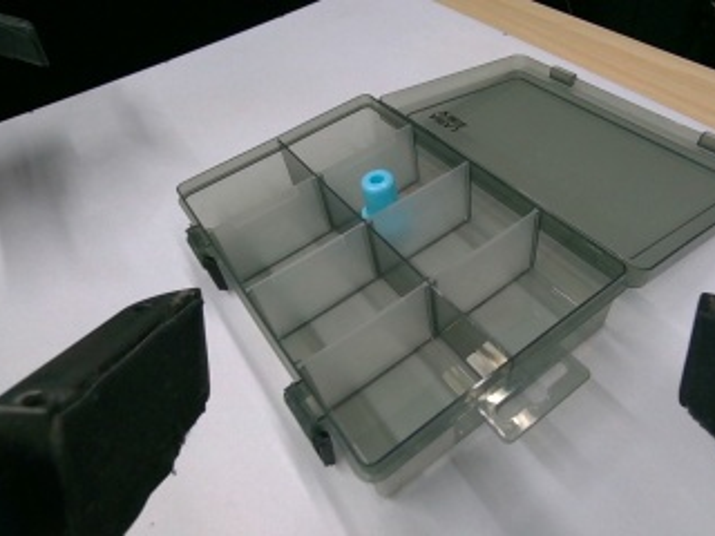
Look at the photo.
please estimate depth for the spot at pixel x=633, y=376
approx. 7.8 in
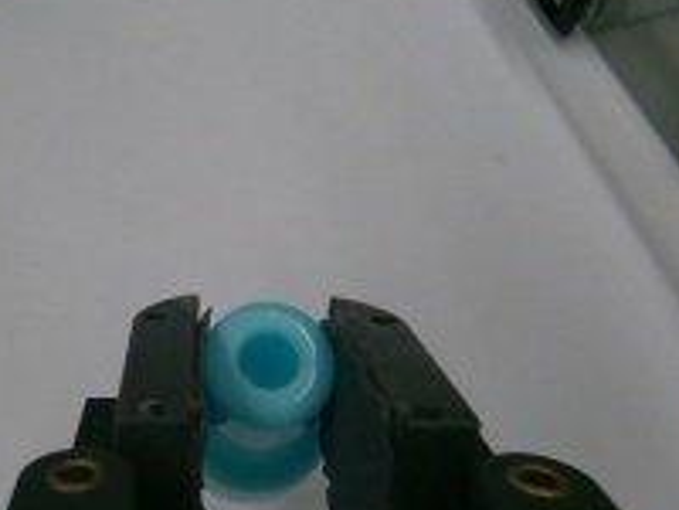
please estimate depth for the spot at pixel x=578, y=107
approx. 8.1 in
